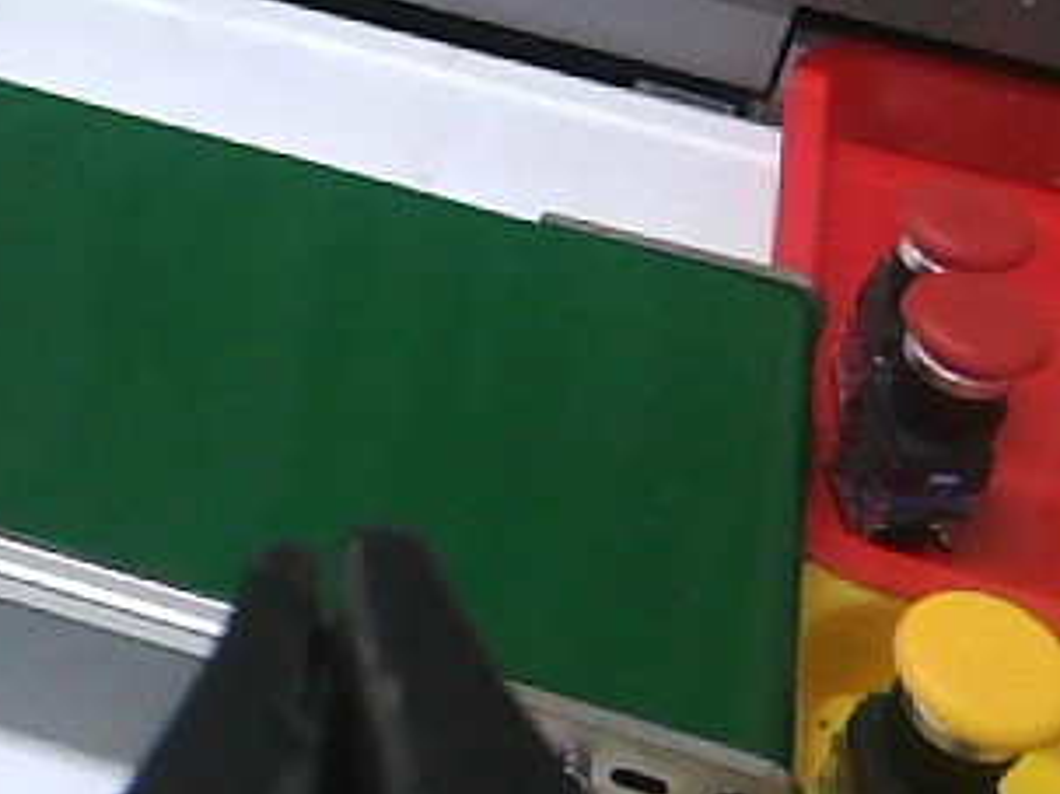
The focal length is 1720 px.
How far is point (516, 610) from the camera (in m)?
0.370
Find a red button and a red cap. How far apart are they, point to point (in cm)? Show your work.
Red button: pixel (977, 330), depth ≈ 44.2 cm
Red cap: pixel (960, 218), depth ≈ 47.7 cm
Gap across the image ≈ 3.0 cm
Depth gap = 47.7 − 44.2 = 3.5 cm
Total distance = √(gap across the image² + depth gap²) = √(3.0² + 3.5²) = 4.6 cm
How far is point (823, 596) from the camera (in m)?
0.434
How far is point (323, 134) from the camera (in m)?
0.600
